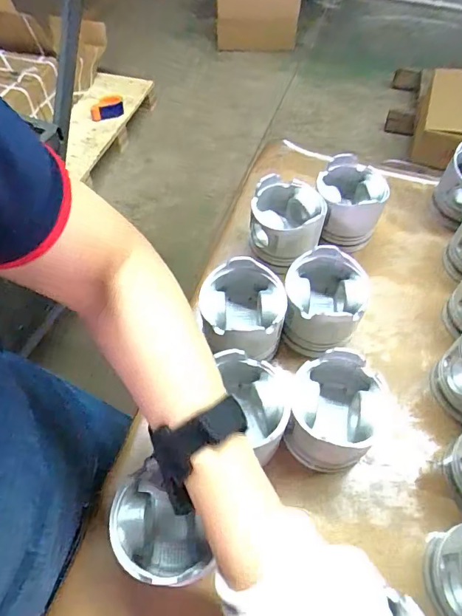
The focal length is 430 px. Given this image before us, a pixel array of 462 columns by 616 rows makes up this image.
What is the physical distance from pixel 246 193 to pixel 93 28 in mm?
1532

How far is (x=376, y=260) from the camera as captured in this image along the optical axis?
598 millimetres

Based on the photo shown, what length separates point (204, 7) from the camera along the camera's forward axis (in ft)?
6.797

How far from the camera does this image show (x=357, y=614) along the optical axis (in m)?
0.281

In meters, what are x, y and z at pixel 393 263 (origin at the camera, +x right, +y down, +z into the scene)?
(0.223, -0.061, 0.594)

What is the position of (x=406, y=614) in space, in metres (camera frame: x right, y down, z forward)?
(0.122, 0.213, 0.302)

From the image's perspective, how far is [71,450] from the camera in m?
0.393

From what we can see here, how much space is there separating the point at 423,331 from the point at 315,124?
67.85 inches

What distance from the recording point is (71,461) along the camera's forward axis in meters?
0.389

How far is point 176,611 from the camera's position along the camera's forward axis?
1.221 feet

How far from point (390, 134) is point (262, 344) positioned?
6.724 feet

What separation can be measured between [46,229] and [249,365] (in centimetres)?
24.1

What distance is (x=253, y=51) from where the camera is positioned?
88.79 inches

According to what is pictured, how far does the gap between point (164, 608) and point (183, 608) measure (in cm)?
1.6

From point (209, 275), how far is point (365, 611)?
31.5cm

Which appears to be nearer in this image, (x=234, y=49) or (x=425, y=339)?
(x=425, y=339)

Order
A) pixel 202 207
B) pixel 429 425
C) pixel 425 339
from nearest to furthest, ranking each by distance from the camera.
pixel 429 425 < pixel 425 339 < pixel 202 207

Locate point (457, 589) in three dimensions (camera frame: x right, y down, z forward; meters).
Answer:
(0.176, 0.220, 0.339)

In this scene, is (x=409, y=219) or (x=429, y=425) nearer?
(x=429, y=425)

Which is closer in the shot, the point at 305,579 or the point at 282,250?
the point at 305,579

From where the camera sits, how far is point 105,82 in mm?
1865

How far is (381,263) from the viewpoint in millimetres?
596

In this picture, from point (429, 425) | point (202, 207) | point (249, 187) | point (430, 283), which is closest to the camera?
point (429, 425)
